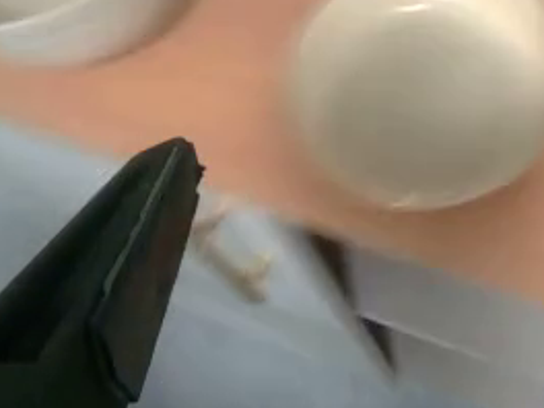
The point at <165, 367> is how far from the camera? I'd estimate 1089 millimeters.
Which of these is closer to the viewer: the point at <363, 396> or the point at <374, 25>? Going with the point at <374, 25>.
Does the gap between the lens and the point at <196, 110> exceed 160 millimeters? yep
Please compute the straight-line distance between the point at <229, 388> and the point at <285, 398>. Estimated: 88 millimeters.
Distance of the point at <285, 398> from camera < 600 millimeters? nope
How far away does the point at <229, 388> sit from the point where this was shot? Around 1045 millimeters.
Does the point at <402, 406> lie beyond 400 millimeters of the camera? yep
